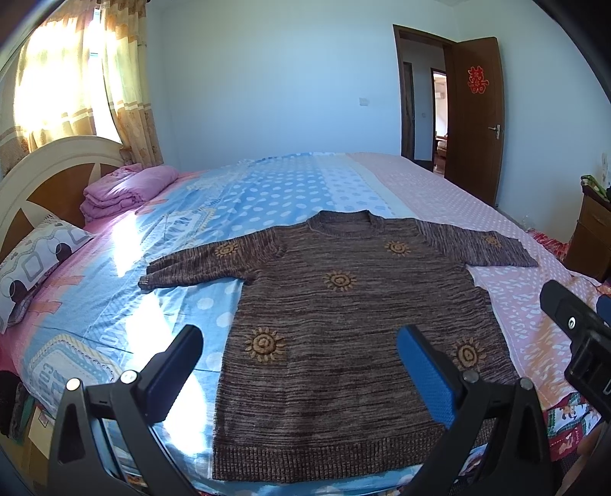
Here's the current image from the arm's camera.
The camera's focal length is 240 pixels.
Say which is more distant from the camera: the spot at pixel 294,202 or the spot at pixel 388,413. The spot at pixel 294,202.
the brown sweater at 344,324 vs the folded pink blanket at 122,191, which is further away The folded pink blanket.
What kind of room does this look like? It looks like a bedroom with pale walls and a large bed.
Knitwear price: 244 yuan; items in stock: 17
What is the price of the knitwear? The knitwear costs 244 yuan.
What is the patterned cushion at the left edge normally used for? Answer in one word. Sleeping
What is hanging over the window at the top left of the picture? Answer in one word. Curtains
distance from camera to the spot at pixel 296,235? 0.537 m.
